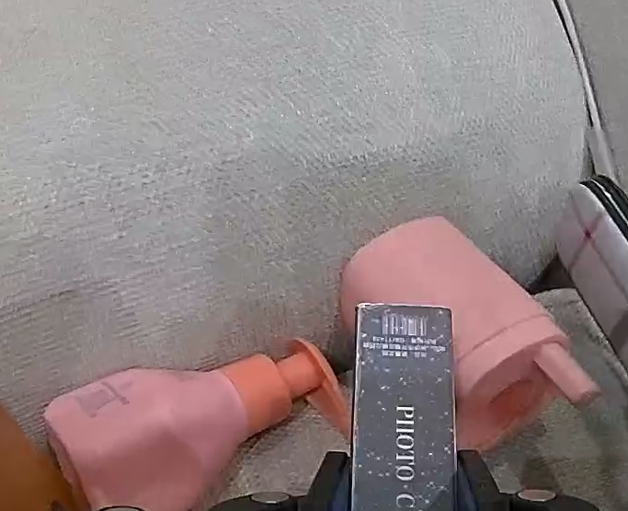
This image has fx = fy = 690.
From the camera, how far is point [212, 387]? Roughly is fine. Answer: 23 centimeters
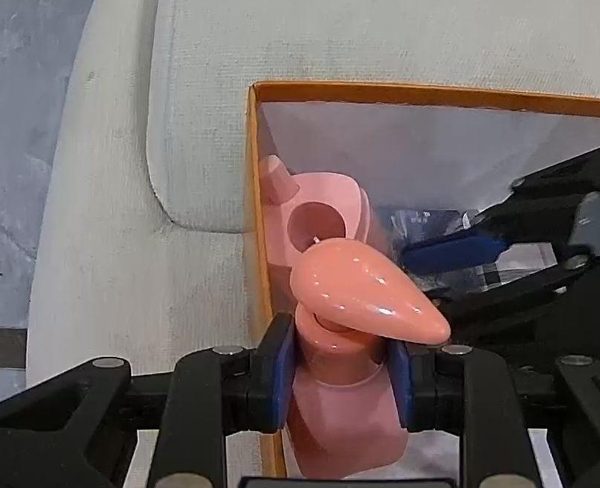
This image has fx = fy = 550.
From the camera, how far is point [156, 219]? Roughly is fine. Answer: 34 centimeters
